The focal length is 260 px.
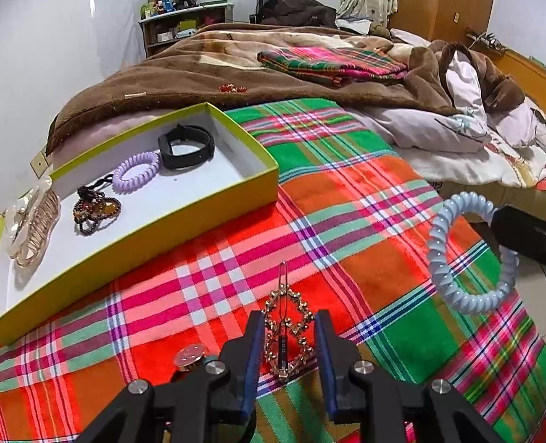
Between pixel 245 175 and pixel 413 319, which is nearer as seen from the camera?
pixel 413 319

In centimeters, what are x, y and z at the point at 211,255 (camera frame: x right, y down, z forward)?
(-4.1, 2.2, 16.8)

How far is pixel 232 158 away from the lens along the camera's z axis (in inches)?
9.33

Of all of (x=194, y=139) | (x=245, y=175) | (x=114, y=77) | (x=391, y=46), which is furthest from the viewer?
(x=391, y=46)

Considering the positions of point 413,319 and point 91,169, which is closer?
point 413,319

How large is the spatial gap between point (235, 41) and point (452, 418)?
99.1cm

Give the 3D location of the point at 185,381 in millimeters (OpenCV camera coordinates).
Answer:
(-29, 49, 67)

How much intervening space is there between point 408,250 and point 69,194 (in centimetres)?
32.9

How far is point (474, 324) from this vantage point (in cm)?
12.8

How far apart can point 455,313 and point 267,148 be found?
21.7cm

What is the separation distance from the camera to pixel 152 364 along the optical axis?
119mm

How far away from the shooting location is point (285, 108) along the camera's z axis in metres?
0.32

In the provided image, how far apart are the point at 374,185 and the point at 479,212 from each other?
129mm

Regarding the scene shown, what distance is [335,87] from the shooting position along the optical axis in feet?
1.65

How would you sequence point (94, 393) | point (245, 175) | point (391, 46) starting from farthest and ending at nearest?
1. point (391, 46)
2. point (245, 175)
3. point (94, 393)

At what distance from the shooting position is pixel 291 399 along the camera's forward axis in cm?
11.0

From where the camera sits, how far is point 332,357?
80 millimetres

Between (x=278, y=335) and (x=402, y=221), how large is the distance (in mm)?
132

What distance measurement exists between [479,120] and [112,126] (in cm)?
82.0

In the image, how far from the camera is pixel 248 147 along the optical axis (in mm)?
213

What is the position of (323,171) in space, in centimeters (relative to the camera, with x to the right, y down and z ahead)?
(4.5, -4.6, 22.6)

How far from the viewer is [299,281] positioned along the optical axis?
0.509 ft
